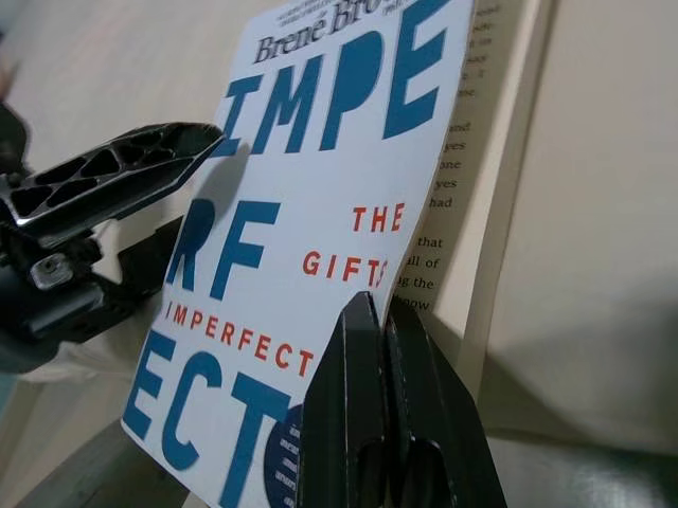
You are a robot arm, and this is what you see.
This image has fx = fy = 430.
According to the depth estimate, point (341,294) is 4.4 inches from the camera.
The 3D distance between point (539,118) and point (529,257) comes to 1.6 inches.
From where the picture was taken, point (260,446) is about 4.5 inches away.
